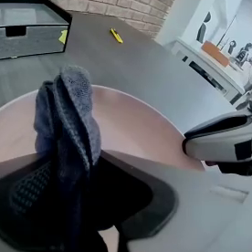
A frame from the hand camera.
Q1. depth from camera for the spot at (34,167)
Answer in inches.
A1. 2.5 in

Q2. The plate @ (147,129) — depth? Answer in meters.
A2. 0.197 m

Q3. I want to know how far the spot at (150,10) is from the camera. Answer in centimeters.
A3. 75.5 cm

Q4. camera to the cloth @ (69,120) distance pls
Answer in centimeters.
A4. 8.1 cm

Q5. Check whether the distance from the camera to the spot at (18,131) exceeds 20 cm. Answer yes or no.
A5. no

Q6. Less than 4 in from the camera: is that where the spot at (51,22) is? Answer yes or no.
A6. no

